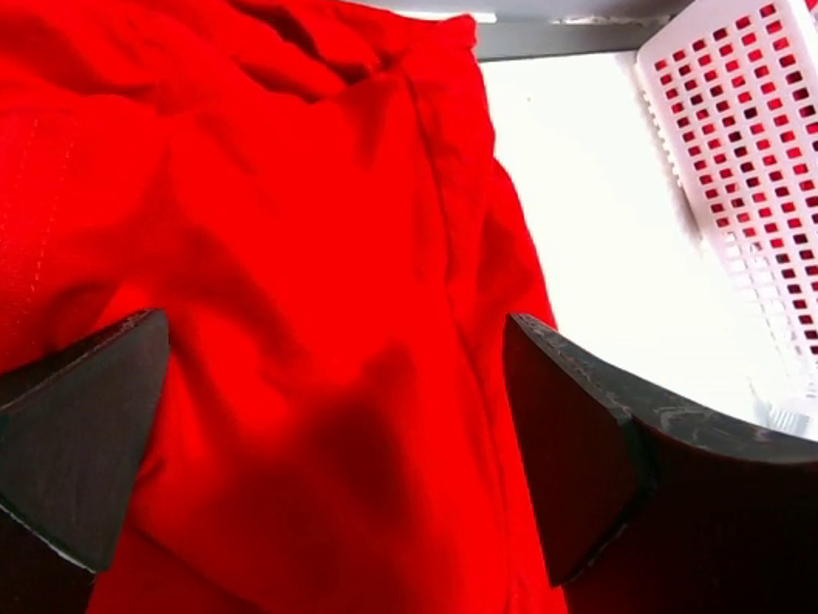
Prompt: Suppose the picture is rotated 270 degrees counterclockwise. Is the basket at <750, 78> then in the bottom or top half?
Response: bottom

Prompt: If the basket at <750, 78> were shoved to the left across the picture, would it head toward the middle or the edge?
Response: the middle

